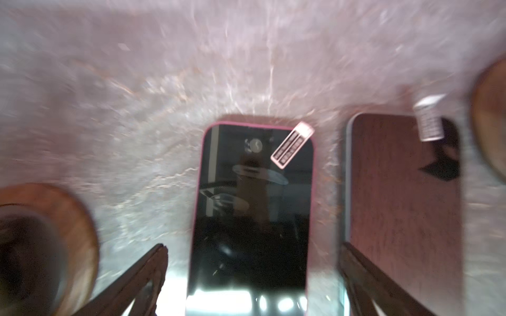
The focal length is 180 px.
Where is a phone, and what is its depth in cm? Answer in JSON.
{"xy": [248, 257], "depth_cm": 10.6}
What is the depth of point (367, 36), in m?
0.129
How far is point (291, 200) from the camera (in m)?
0.109
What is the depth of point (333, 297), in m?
0.112
